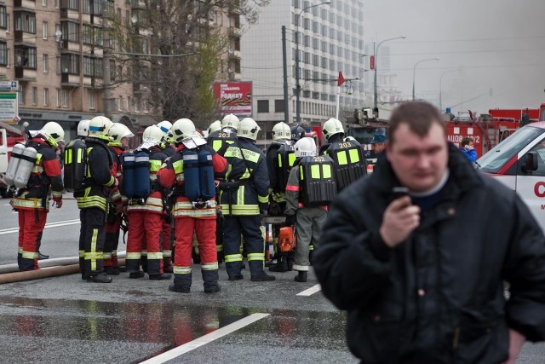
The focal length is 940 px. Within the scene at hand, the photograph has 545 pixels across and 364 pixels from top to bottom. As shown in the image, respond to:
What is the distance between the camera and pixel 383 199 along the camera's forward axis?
2.89 metres

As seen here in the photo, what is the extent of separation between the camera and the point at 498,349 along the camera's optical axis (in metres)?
2.93

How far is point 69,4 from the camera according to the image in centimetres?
6197

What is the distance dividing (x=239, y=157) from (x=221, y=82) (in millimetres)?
43772

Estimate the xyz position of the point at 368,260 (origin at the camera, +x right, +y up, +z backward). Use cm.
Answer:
(28, -23, -279)

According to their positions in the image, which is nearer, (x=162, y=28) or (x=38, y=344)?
(x=38, y=344)

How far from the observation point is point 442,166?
9.07 feet

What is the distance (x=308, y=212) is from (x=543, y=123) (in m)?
2.94

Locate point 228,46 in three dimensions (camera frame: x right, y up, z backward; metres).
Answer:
(-2.26, 6.99, -48.50)

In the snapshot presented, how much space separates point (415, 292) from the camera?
284 centimetres

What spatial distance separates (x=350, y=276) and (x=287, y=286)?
787 centimetres

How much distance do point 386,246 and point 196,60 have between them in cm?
4173

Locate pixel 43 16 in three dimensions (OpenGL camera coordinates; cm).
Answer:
(-1468, 1060, -6031)

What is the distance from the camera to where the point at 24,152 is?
11.2 metres

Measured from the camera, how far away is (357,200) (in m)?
2.94

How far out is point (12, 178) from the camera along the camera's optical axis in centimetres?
1122

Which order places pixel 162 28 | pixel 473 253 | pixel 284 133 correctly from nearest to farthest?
pixel 473 253, pixel 284 133, pixel 162 28

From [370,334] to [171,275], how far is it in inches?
349

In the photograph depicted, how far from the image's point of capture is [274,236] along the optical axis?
1234 centimetres

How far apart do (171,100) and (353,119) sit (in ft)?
35.0

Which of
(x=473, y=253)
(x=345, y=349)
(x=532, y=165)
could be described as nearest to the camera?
(x=473, y=253)

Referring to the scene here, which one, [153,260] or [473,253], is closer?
[473,253]
